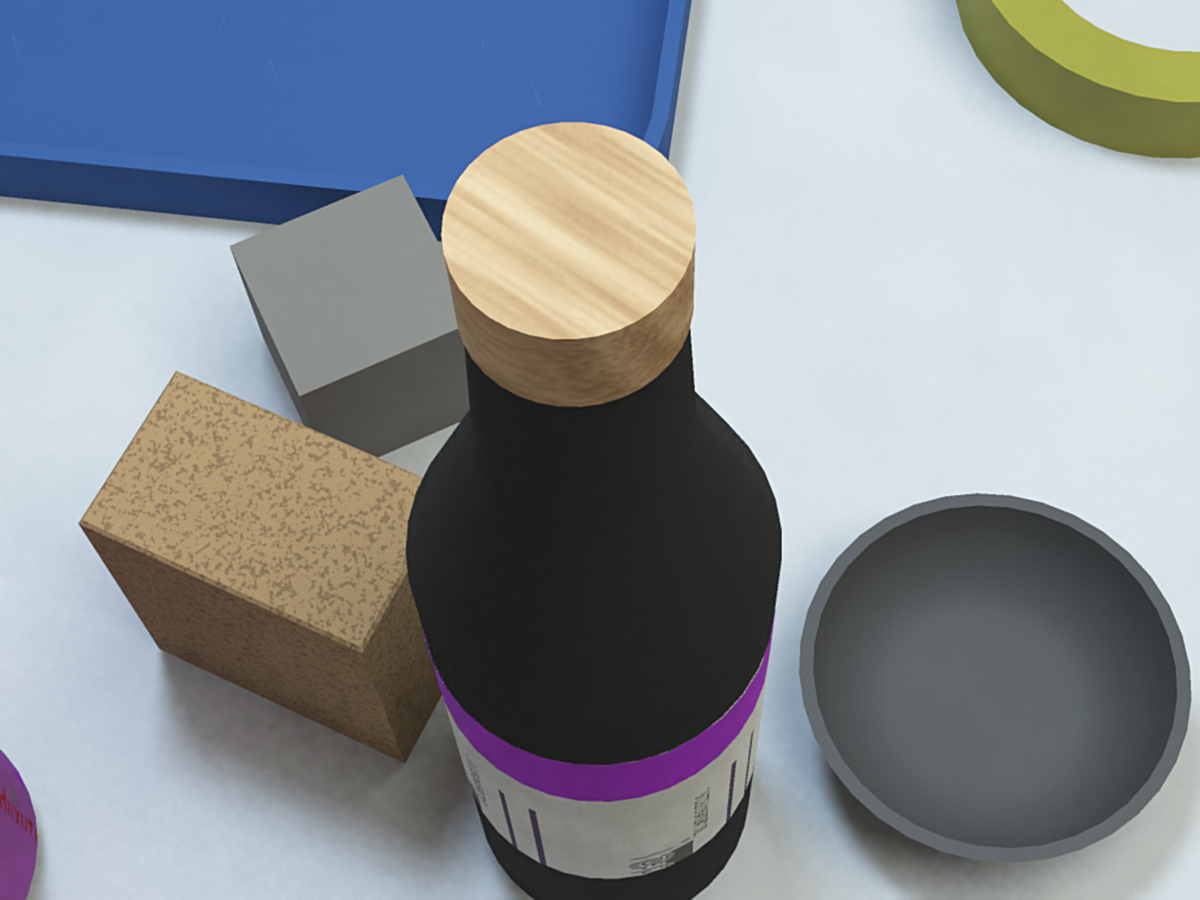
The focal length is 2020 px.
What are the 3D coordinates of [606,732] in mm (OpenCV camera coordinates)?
(1, 44, 314)

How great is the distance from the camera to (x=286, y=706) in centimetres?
45.4

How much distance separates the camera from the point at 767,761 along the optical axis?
448 mm

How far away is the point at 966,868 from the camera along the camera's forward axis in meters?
0.436

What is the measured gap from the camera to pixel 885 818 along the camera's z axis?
1.366 ft

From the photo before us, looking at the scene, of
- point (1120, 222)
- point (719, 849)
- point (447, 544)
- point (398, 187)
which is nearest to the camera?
point (447, 544)

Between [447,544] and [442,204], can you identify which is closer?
[447,544]

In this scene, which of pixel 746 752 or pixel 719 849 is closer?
pixel 746 752

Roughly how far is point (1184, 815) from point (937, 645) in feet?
0.210

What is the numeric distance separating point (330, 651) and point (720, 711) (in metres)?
0.098

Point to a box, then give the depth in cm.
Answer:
(271,562), 39.3 cm

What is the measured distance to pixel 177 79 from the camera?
1.736 ft

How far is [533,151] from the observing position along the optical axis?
0.243 meters

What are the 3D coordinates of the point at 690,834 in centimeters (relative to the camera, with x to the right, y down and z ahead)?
(1.7, 7.3, 38.4)

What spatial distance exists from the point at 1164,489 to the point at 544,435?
0.848ft

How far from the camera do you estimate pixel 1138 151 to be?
20.18 inches

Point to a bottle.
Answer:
(592,530)

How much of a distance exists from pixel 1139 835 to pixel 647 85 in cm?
22.4

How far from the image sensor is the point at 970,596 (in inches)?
18.00
